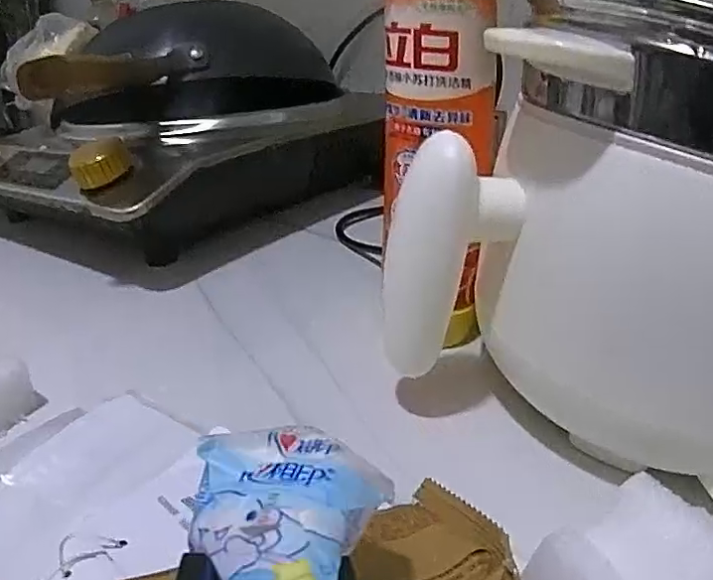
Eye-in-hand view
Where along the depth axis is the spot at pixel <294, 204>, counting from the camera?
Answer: Roughly 0.528 m.
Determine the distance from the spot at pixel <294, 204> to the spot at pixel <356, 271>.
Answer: It's about 0.144 m.
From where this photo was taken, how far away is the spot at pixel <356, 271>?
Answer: Maybe 0.409 m.
